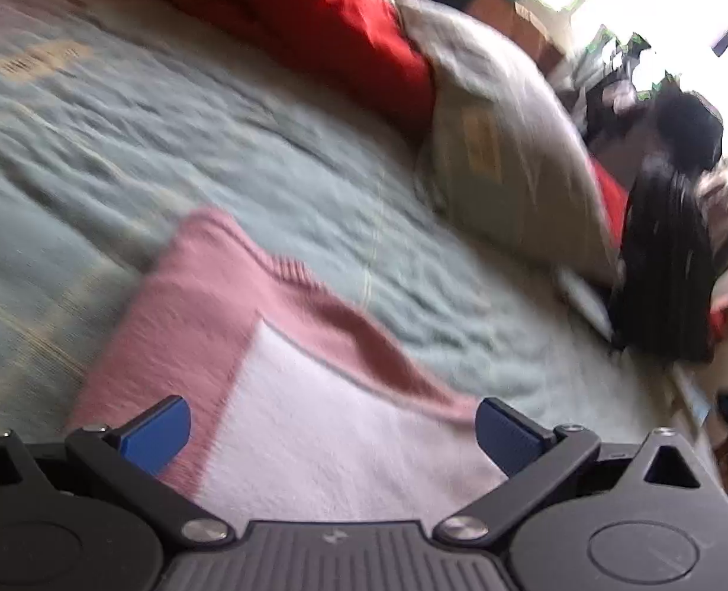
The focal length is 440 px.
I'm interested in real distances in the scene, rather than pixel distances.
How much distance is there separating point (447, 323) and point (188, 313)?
0.910ft

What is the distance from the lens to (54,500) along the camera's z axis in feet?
0.187

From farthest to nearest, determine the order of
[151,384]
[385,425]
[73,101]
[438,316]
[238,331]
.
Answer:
[438,316] → [73,101] → [385,425] → [238,331] → [151,384]

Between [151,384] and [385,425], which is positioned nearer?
[151,384]

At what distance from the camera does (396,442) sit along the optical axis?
8.86 inches

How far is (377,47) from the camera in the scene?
59.9 cm

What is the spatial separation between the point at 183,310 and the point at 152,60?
0.376m

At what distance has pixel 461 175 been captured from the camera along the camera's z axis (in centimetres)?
58.9

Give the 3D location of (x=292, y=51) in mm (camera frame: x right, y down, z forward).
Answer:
(-104, -370, 589)

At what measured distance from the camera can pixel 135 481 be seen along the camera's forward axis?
6.9cm

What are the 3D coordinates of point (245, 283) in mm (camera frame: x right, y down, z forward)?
(-62, -6, 226)

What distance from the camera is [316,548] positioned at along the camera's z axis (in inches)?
2.22

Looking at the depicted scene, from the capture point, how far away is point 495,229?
2.030 feet

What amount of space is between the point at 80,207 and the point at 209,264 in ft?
0.348

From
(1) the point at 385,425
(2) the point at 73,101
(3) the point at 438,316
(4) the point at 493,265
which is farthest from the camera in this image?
(4) the point at 493,265

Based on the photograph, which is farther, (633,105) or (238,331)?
(633,105)

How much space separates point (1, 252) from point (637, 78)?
2.223 meters

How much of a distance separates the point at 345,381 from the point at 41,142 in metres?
0.270

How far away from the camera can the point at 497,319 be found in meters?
0.491

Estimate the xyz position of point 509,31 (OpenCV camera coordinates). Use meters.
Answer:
(0.609, -1.067, 1.488)

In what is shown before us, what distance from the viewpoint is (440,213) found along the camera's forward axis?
0.575 meters

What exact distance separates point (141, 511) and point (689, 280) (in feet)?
3.085

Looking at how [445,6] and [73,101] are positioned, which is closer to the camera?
[73,101]
